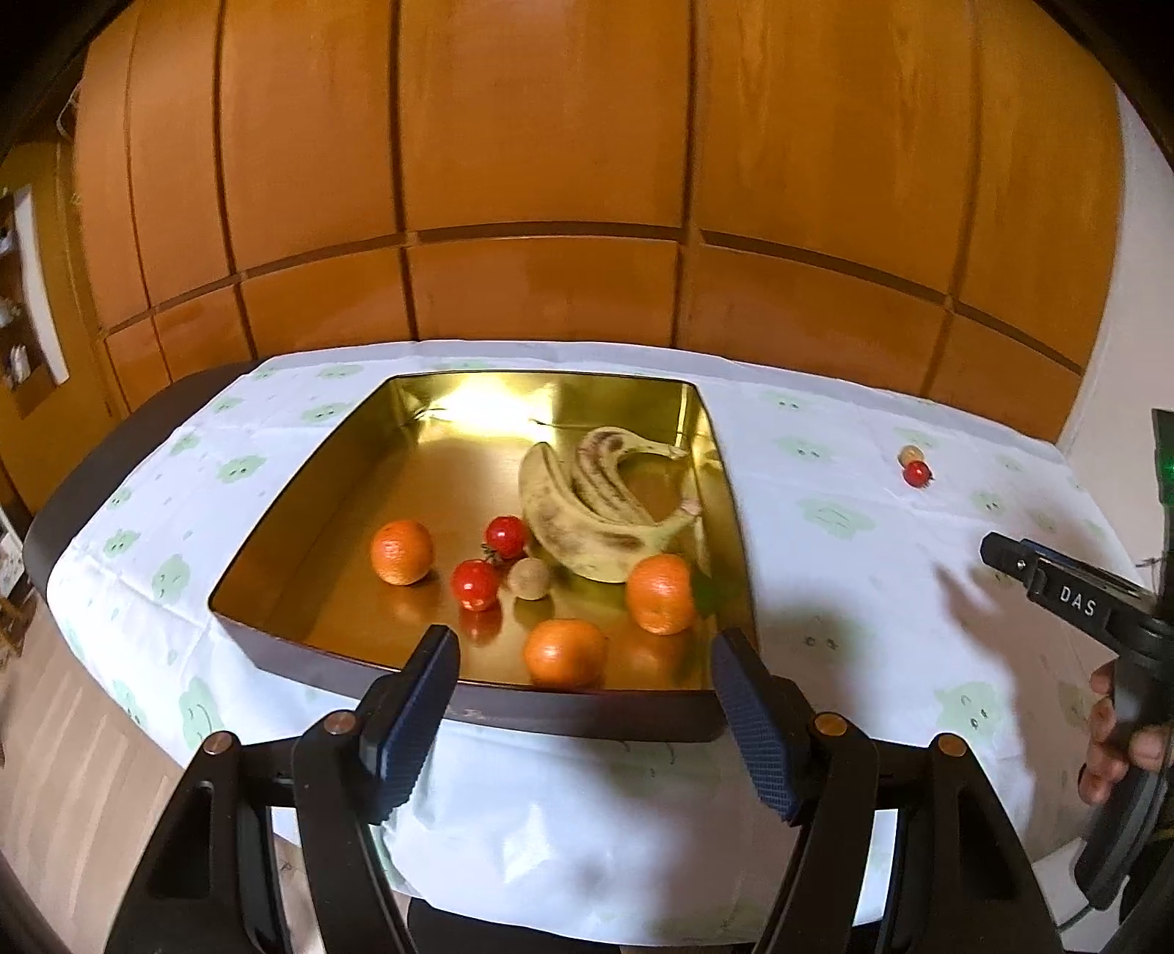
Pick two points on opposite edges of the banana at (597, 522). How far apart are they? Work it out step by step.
Actual size ~ 9.9 cm
Endpoints: (519, 492), (665, 548)
Apparent size = sqrt((665 - 519)**2 + (548 - 492)**2) = 156 px
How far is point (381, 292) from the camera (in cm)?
56.6
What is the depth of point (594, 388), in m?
0.374
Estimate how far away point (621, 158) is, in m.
0.411
